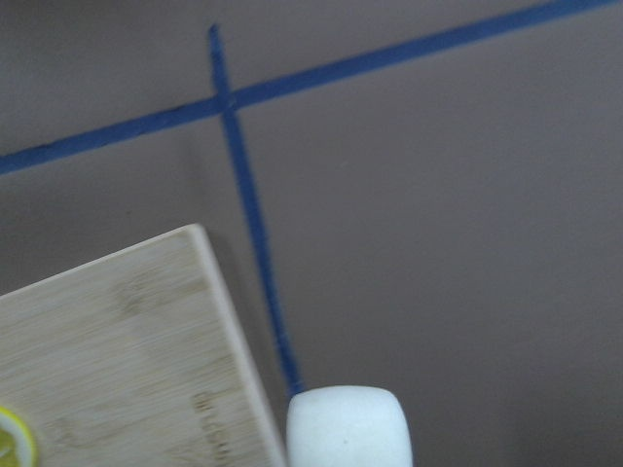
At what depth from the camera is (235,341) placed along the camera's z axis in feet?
0.801

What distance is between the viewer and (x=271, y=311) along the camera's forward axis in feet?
0.836

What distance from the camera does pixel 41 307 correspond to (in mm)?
241

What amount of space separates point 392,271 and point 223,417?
4.78 inches

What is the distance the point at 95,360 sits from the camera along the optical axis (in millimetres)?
242

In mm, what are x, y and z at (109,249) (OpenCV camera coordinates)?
(-113, 7, 253)

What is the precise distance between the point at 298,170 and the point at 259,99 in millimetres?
44

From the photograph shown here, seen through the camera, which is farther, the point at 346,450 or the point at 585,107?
the point at 585,107

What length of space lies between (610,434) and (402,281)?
0.152 m

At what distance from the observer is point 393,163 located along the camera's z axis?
9.92 inches

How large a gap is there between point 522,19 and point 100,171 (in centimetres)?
24.7

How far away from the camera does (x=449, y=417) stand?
10.27 inches

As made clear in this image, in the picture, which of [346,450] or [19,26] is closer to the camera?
[346,450]

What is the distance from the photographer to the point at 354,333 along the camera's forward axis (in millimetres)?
257

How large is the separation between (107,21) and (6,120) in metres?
0.079

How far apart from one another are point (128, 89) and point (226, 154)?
6.5 centimetres

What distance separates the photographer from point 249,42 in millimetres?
248

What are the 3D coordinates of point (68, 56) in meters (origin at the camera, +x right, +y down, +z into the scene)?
(-0.134, -0.099, 0.248)

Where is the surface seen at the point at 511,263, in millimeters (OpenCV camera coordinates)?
(113, 15, 256)

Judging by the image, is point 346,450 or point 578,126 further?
point 578,126

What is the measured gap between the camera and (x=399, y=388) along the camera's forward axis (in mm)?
259
